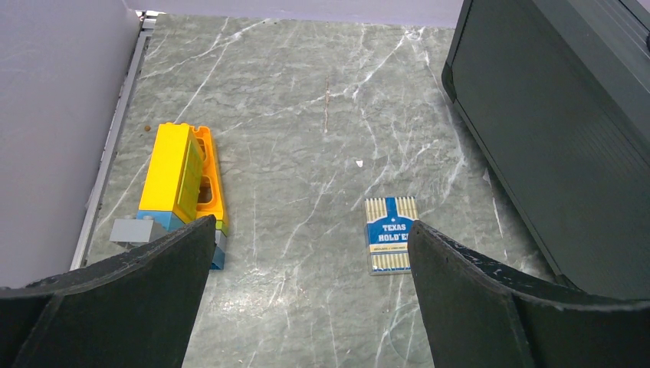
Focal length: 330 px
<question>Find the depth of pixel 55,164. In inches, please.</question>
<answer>15.0 in.</answer>
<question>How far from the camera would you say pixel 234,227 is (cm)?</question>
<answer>40.5 cm.</answer>
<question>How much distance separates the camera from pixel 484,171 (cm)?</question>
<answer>45.7 cm.</answer>
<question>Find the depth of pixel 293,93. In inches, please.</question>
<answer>19.3 in.</answer>
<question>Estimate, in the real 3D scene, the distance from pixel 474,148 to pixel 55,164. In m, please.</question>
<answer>0.537 m.</answer>
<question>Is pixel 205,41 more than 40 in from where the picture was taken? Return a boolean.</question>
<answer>False</answer>
